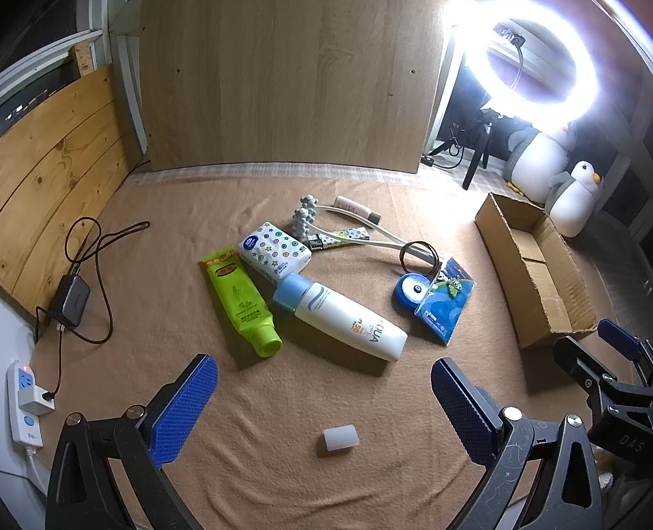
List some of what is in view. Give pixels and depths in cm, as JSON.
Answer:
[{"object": "lime-green tube", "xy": [239, 297], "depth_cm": 27.3}, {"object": "small translucent cap", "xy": [341, 438], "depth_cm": 19.7}, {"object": "tan cloth", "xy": [281, 414], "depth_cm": 21.4}, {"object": "star-patterned tissue pack", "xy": [275, 252], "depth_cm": 29.3}, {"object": "white bottle", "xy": [345, 314], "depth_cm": 25.4}]

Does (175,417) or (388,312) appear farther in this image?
(388,312)

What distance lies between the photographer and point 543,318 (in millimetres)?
231

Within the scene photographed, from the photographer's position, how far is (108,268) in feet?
0.952

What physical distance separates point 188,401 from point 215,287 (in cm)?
22.5

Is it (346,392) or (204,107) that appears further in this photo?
(204,107)

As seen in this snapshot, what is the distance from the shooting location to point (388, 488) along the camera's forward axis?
172mm

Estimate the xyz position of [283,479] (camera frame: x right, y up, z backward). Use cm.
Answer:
(-3.9, -19.5, -17.3)

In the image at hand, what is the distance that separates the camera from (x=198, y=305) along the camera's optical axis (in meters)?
0.275

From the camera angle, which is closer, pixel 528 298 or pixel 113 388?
pixel 113 388

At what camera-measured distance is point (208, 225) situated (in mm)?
352

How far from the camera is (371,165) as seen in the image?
1.573 feet

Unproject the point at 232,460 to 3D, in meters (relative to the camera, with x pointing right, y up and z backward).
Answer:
(-0.089, -0.182, -0.179)

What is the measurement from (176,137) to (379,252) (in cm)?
44.1

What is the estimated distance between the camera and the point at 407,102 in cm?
38.9

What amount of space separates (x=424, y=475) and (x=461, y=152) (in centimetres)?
70.6

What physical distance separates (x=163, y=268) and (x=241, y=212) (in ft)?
0.470

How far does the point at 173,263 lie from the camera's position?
1.007 feet
